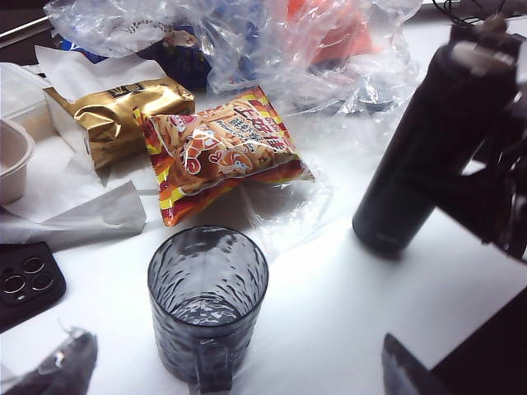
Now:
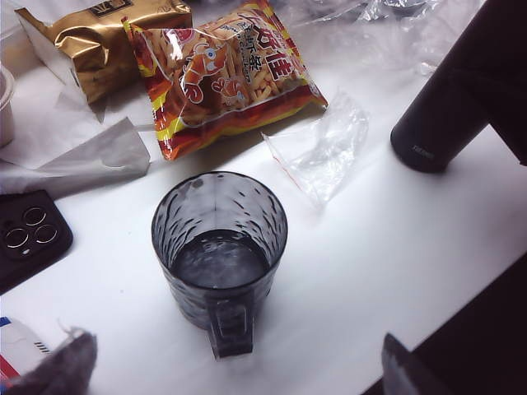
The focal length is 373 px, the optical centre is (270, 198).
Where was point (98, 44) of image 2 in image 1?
[112, 121]
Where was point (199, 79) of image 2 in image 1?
[197, 153]
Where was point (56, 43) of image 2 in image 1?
[75, 116]
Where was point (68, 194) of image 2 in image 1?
[67, 247]
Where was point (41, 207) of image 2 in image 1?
[40, 257]
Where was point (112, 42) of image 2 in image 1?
[124, 120]
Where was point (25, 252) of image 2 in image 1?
[20, 298]
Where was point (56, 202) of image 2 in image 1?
[54, 253]
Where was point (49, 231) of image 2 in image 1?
[45, 279]
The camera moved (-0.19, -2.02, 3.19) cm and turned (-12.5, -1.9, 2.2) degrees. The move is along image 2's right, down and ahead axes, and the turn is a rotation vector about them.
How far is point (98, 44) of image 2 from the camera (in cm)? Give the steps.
Same point in image 1: (112, 121)
Lens distortion: small
With the camera's turn undone = (112, 121) rotated by (12.5, 1.9, -2.2) degrees = (111, 39)
Shift in x = 111 - 98 = 13 px
Pixels from centre = 111 - 270 = -159 px
Depth = (focal length · move right - pixels from centre · move ahead) / shift = (373 · (-0.19) - (-159) · 3.19) / 13 = (-70.87 - (-507.21)) / 13 = 436.34 / 13 = 33.6 cm
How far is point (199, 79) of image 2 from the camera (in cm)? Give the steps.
Same point in image 1: (197, 153)
Lens distortion: small
With the camera's turn undone = (197, 153) rotated by (12.5, 1.9, -2.2) degrees = (203, 70)
Shift in y = 70 - 79 = -9 px, too small to triangulate
Depth by eye ≈ 31.5 cm
